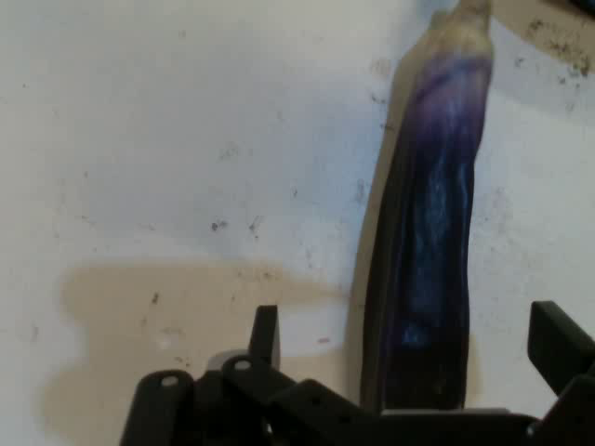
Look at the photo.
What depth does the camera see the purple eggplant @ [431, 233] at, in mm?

approx. 216 millimeters

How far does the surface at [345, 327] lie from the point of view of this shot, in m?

approx. 0.246 meters

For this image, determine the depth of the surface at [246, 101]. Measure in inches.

approx. 9.6 inches

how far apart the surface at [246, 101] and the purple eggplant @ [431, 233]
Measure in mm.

approx. 97 millimeters

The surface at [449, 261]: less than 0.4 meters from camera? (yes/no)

yes

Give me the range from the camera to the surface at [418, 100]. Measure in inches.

approx. 8.7 inches

